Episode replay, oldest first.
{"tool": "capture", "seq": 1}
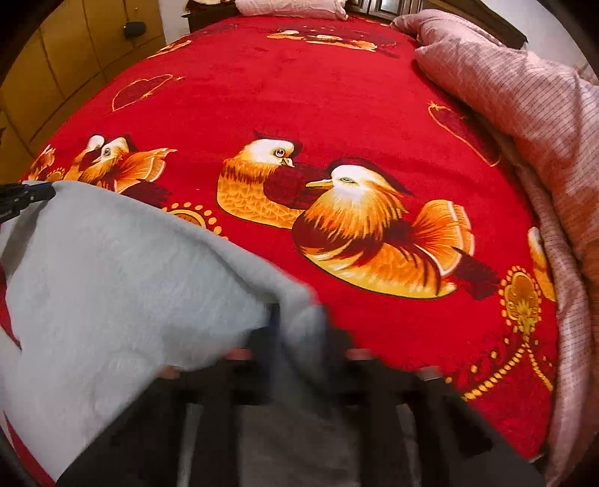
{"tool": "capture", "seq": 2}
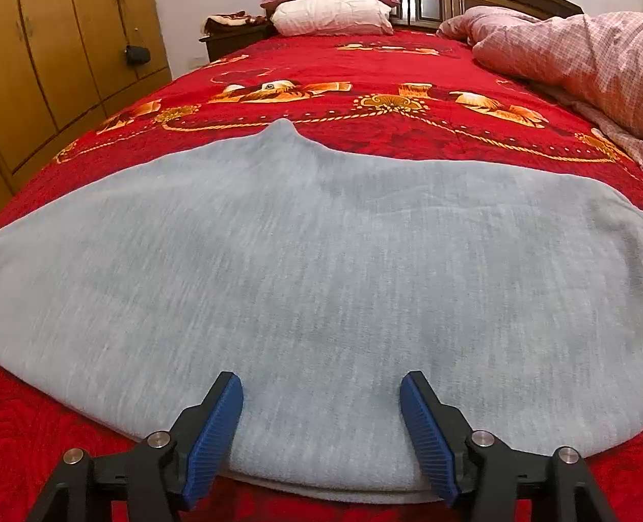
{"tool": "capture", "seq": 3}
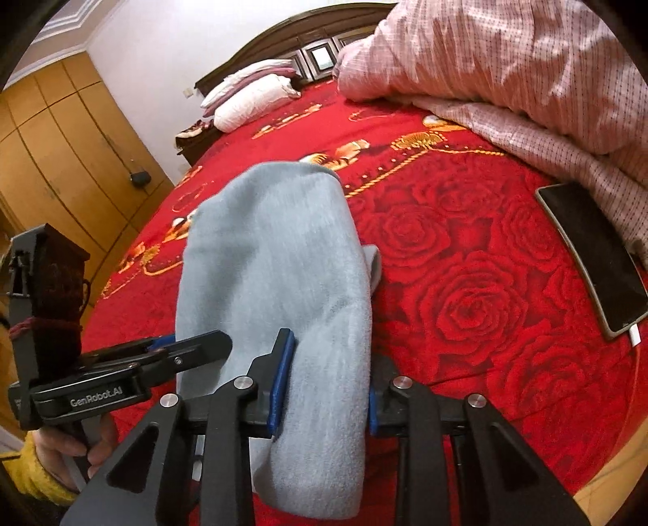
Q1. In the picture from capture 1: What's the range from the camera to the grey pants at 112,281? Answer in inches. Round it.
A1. approximately 5 inches

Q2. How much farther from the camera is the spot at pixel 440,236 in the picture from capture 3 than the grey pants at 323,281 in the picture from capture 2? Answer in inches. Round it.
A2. 2 inches

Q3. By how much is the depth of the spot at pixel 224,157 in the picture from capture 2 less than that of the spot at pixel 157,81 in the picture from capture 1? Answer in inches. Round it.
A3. 3 inches

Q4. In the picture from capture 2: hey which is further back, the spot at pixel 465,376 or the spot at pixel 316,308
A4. the spot at pixel 316,308

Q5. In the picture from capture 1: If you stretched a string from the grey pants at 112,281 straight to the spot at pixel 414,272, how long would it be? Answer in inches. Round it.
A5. approximately 8 inches

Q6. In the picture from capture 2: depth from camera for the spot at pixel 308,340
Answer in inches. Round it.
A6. approximately 5 inches

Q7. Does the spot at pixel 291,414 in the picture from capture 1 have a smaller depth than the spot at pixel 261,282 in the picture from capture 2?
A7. yes

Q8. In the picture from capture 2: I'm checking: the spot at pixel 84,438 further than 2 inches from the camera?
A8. yes

